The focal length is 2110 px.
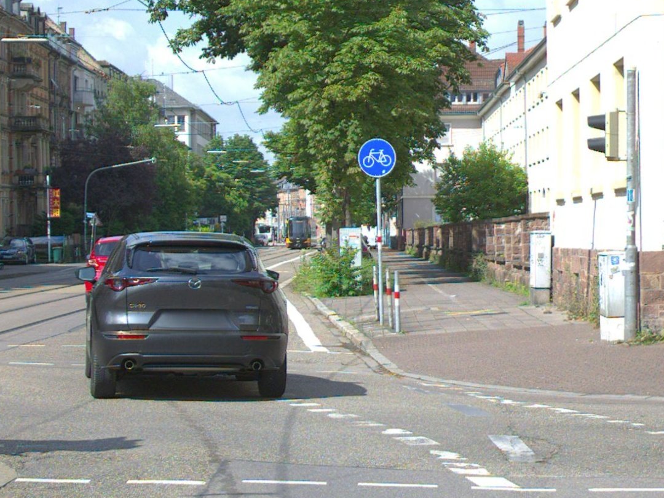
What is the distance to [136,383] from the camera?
62.0 ft

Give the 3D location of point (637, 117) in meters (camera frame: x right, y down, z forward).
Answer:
(4.00, -1.71, 27.53)

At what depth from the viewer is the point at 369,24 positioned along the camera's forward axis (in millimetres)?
53537

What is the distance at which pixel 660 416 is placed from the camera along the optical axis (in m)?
17.7

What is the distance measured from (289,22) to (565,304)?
26.8m

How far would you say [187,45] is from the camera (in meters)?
67.3

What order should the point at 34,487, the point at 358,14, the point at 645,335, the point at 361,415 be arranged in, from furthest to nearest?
the point at 358,14, the point at 645,335, the point at 361,415, the point at 34,487

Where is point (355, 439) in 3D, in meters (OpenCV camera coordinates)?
(0.17, 1.39, 15.45)

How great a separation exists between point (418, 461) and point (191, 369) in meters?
4.56

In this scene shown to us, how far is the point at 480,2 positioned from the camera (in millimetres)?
68207

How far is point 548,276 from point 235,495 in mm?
29374

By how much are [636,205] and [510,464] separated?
13691 millimetres

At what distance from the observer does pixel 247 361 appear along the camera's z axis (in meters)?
18.4

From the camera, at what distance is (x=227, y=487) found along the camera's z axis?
1277cm

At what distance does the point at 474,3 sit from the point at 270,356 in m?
50.2

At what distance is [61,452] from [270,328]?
4.32 metres

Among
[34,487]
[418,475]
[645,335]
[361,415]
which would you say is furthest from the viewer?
[645,335]

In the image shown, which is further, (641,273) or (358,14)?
(358,14)

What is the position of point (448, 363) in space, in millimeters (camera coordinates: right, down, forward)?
(1390, 1351, 25081)

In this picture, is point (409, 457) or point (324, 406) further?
point (324, 406)

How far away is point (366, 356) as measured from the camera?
27.2 m

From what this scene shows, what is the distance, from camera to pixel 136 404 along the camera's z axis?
61.2 ft

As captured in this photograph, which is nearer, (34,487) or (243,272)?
(34,487)
